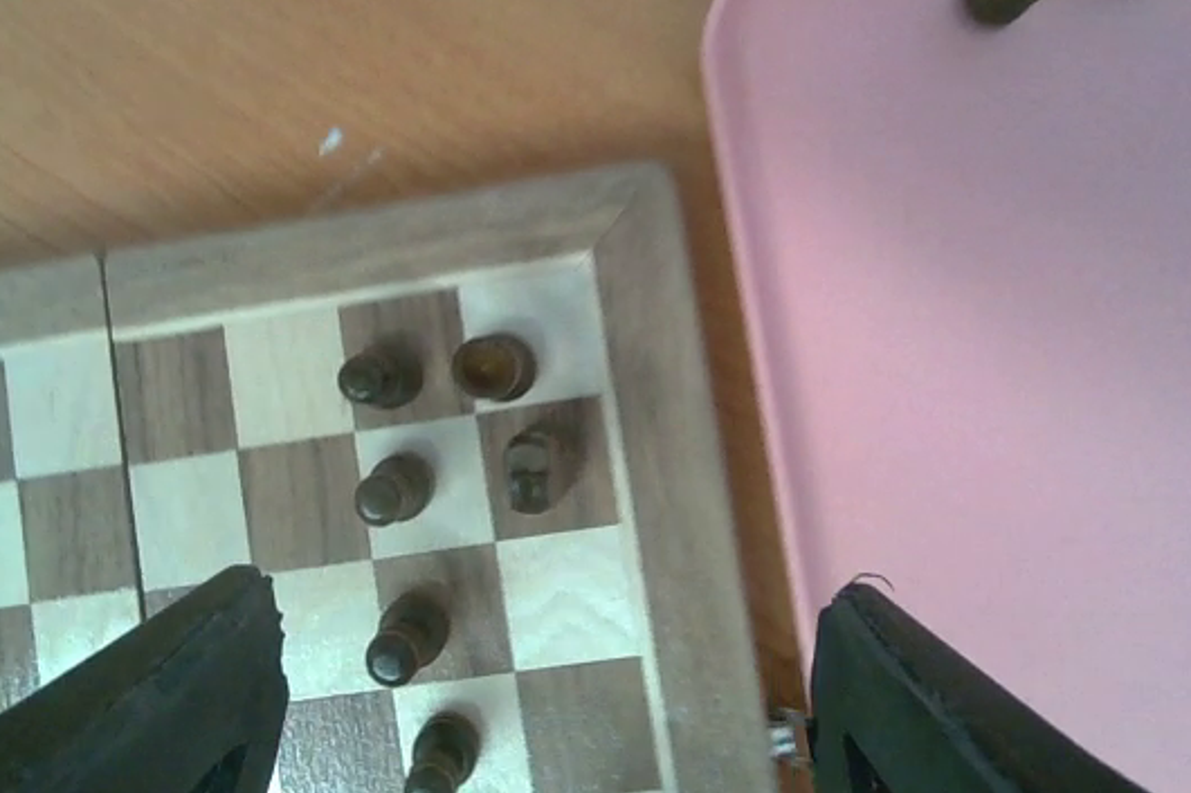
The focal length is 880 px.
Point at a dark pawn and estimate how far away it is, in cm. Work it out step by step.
Location: (446, 749)
Edges: (412, 754), (464, 780)
Size in the image = √((464 − 412)² + (780 − 754)²) = 58 px
Actual size ≈ 1.3 cm
Distance = focal length × actual size ÷ size in the image = 880 × 1.3 ÷ 58 = 19.7 cm
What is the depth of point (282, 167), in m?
0.244
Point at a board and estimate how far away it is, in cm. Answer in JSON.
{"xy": [122, 427], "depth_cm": 21.7}
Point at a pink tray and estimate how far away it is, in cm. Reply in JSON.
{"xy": [996, 228], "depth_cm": 22.5}
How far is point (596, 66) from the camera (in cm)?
23.9
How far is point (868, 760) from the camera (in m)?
0.081
